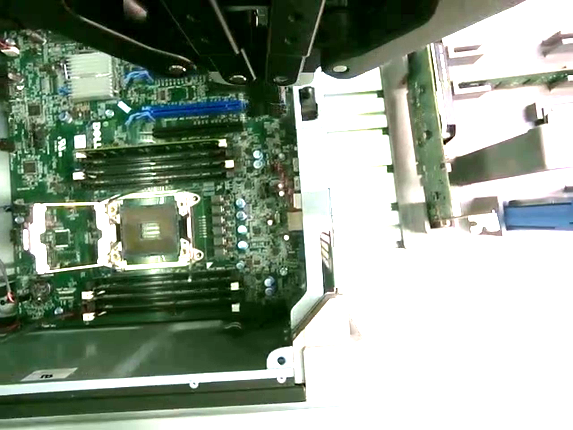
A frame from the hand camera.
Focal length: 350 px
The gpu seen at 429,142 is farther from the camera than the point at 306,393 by 10.9 centimeters.
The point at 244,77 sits 11.0 centimeters from the camera.
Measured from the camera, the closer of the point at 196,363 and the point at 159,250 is the point at 196,363.
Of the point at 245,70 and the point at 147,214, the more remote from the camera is the point at 147,214.
